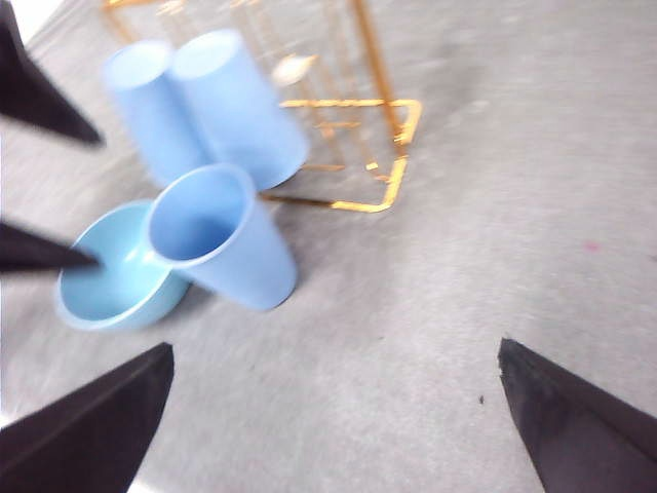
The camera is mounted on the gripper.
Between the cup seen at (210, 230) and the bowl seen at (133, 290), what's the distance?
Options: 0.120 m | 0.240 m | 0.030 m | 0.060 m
0.120 m
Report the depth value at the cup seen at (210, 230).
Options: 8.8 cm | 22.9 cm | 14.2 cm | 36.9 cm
36.9 cm
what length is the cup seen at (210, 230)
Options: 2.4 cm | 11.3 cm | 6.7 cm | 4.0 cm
11.3 cm
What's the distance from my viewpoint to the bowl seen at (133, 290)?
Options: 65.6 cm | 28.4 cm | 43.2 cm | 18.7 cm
43.2 cm
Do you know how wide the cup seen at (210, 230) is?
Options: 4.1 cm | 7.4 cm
7.4 cm
